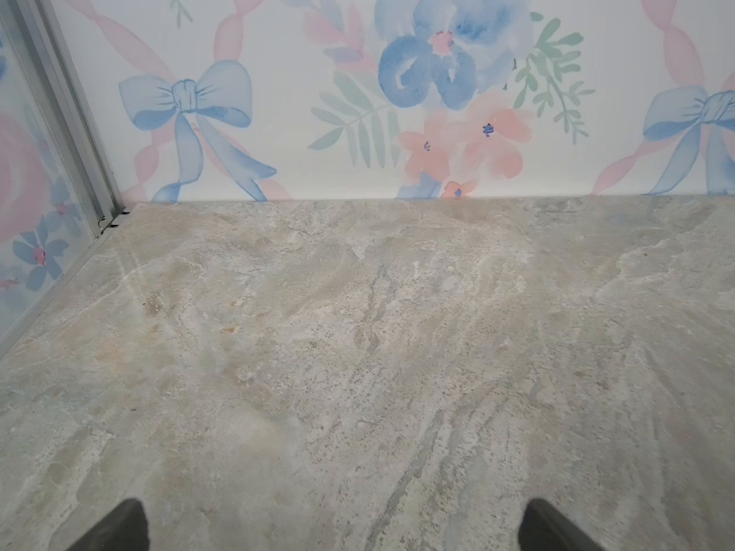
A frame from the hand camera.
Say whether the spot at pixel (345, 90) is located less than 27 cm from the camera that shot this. Nope
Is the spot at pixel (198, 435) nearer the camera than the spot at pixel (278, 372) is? Yep
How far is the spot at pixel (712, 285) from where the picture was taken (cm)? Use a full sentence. From the lens, the spot at pixel (712, 285) is about 33.6 cm away.
